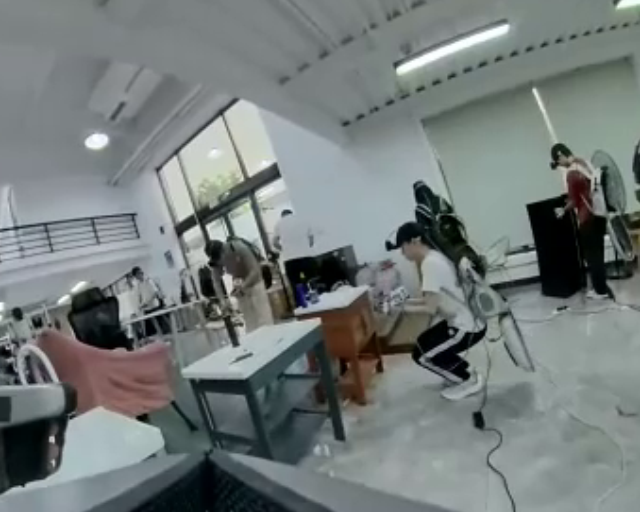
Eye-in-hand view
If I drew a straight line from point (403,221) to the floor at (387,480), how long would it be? Estimated: 3.77 m.
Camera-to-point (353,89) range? The camera is 3.57 m from point (353,89).
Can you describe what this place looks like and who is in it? It's a bright, high-ceilinged indoor space with tall windows, a railed upper level and a pale, shiny floor with cables lying on it. Several people are spread around the room, including one in a white top and dark striped pants squatting by a wooden desk and one in a red top standing by a tall black box-like object. There are also small tables, a black office chair and a pinkish cloth draped over something on the left.
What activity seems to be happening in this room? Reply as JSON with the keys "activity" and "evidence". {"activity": "several people seem to be handling or working on things at different spots in the room, though the exact task isn't clear", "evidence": "one person squats by a wooden desk, another leans over near a table, and another stands at a tall black box-like object"}
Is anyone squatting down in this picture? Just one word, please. Yes
